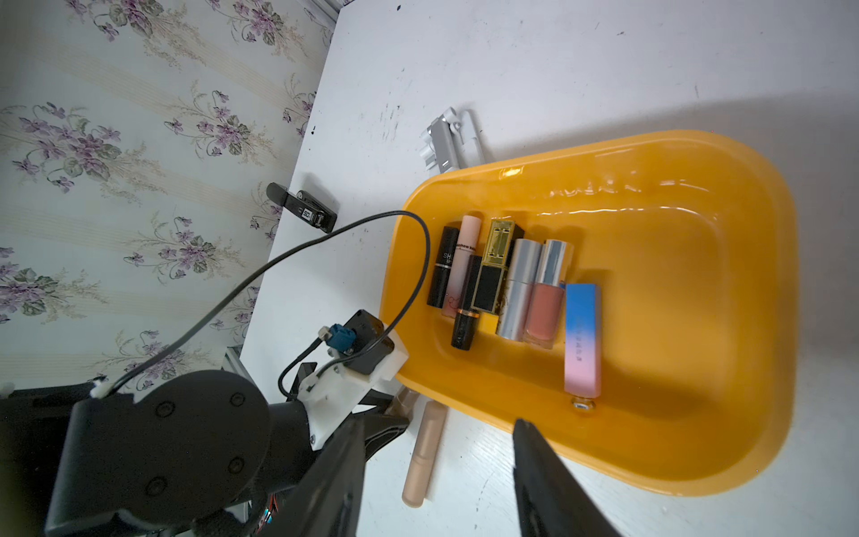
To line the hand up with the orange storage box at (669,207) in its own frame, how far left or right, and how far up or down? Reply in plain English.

Aligning the claw with the orange storage box at (669,207) in gripper coordinates takes 0.155 meters right and 0.032 meters up.

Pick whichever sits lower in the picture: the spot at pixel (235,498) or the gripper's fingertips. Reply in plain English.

The spot at pixel (235,498) is lower in the picture.

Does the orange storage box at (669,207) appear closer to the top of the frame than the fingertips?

Yes.

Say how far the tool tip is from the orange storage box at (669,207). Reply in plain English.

From the end effector fingertips to the orange storage box at (669,207) it is 0.206 meters.

